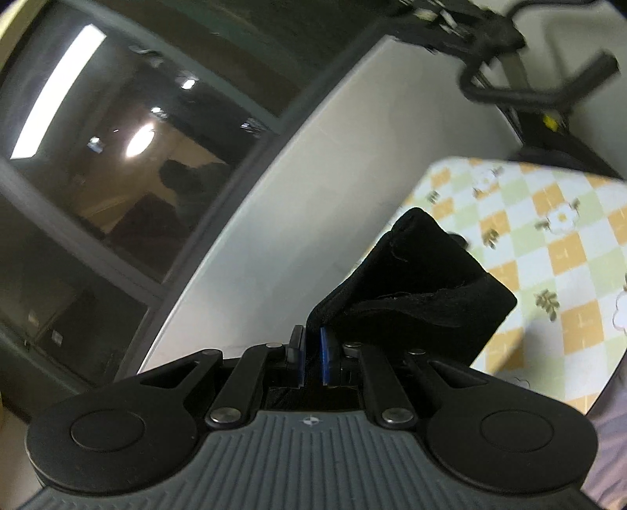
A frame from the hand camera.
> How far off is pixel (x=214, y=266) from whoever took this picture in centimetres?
82.1
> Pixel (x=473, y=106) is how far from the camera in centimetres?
83.6
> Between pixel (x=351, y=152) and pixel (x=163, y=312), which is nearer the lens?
pixel (x=351, y=152)
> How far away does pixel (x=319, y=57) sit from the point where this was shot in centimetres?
81.7
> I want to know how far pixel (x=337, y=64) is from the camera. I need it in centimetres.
81.2
